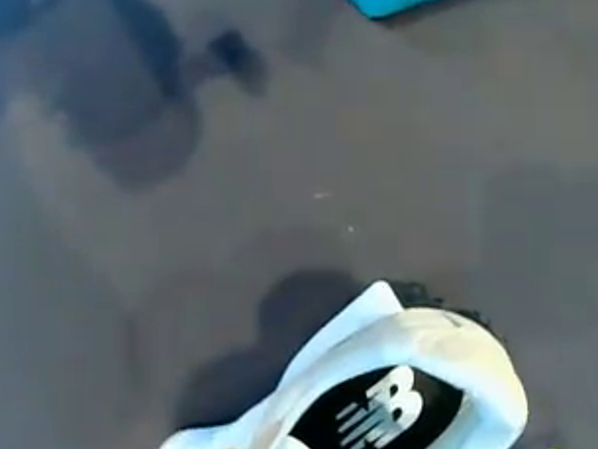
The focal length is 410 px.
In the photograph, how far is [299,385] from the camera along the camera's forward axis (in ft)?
0.50

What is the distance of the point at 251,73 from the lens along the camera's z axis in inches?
10.24

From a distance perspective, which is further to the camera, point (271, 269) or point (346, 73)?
point (346, 73)

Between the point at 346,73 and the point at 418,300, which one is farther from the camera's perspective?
the point at 346,73

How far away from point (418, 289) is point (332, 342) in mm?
63

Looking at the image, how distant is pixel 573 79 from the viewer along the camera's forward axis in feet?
0.86

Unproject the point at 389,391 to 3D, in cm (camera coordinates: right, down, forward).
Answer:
(4.2, 8.1, 18.5)

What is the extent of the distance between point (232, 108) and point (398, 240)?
0.438ft

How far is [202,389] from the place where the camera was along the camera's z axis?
0.23 m

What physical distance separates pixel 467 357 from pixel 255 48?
0.23 metres

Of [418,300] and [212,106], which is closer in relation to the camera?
[418,300]

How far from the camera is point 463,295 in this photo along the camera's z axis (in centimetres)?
23.5

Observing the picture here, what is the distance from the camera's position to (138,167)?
25.1 cm

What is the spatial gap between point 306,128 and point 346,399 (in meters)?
0.16

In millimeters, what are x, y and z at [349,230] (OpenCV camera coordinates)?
(30, 3, 242)

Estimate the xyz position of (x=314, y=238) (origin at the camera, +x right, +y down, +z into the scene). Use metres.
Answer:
(0.009, 0.008, 0.241)

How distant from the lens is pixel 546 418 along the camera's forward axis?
0.723 ft

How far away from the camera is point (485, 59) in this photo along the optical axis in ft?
0.86

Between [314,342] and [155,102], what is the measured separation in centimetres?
18.5

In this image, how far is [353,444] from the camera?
183 mm

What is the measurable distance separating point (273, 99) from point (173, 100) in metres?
0.07
